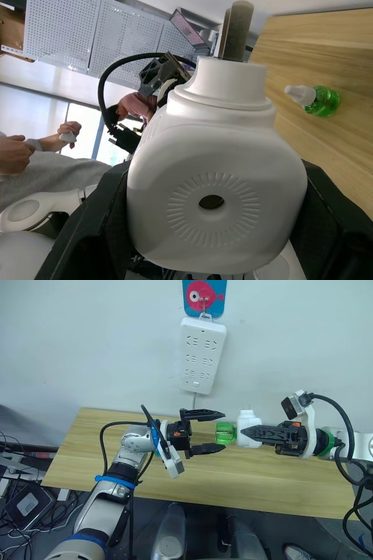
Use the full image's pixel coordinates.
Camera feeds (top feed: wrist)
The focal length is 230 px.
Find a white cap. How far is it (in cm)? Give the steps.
Position in the image: (310, 98)
Edges: (289, 85), (313, 101)
Span in the image = √((313 − 289)² + (101 − 85)²) = 29 px
Actual span ≈ 4.0 cm
Depth = focal length × actual span ÷ span in the image = 230 × 4.0 ÷ 29 = 31.7 cm
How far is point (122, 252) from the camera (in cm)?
6.9
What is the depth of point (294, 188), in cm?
6.8
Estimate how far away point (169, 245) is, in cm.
7.6
